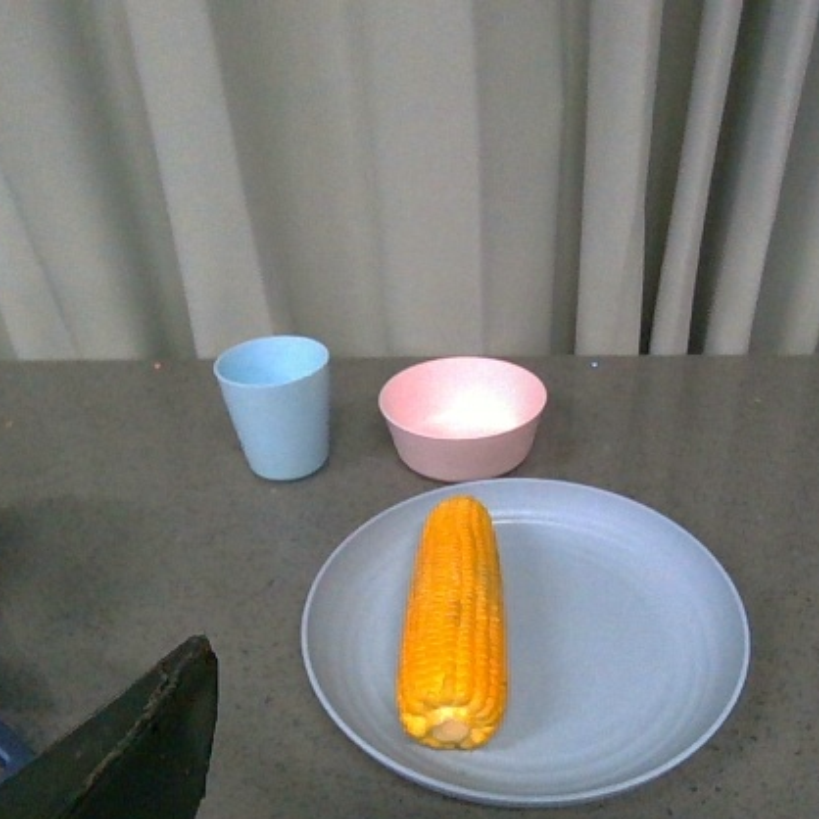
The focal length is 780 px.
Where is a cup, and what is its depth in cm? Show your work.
Position in the image: (257, 367)
Edges: (271, 337), (271, 479)
Apparent size = 479 - 337 = 142 px
Actual size ≈ 10.0 cm
Distance from the camera = focal length · actual size / apparent size = 780 · 10.0 / 142 = 54.9 cm
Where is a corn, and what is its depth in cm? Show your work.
Position in the image: (453, 657)
Edges: (404, 622), (504, 622)
Apparent size = 504 - 404 = 100 px
Actual size ≈ 4.7 cm
Distance from the camera = focal length · actual size / apparent size = 780 · 4.7 / 100 = 36.7 cm
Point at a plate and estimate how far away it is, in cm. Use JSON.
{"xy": [626, 618], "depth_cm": 42.1}
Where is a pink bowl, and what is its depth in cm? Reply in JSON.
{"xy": [461, 412], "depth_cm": 59.9}
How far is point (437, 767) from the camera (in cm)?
34.3
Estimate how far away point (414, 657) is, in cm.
35.2
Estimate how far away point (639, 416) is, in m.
0.613
